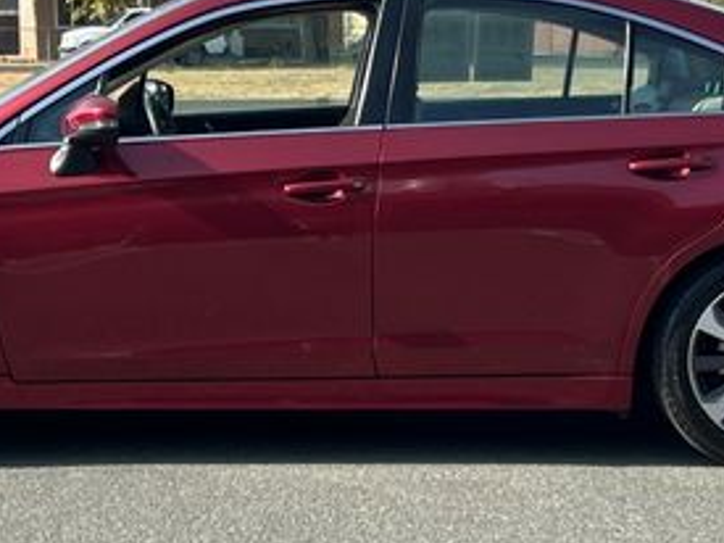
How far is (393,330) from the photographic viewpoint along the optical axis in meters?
4.91

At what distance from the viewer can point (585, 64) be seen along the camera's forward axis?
16.7 feet

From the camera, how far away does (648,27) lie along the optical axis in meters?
5.07

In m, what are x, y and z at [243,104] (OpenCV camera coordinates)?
(-0.43, -0.61, 5.38)

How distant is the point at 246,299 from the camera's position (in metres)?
4.88

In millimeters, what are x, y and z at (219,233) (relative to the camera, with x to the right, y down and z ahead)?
(-468, -126, 4841)

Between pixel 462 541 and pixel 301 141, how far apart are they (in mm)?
1429

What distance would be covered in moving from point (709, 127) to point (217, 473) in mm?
2018

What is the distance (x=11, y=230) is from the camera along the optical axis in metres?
4.84

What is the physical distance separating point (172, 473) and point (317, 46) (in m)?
1.55

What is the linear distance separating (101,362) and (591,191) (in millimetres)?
1722

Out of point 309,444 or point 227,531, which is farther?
point 309,444

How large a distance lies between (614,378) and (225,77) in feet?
5.69

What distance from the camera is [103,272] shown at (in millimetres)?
4849

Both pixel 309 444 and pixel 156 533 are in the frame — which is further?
pixel 309 444

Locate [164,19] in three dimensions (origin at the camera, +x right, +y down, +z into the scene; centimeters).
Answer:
(-69, -87, 511)

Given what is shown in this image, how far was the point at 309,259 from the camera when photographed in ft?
15.9

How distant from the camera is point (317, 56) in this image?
5098 millimetres

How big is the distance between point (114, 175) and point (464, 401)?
1393 mm

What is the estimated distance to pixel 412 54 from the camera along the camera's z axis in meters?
5.00
